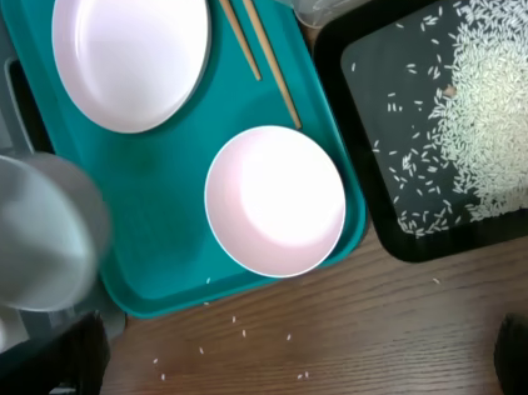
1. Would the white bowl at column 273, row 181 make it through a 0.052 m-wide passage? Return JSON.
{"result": false}
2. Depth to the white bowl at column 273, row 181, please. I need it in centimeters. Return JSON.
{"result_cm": 36.0}
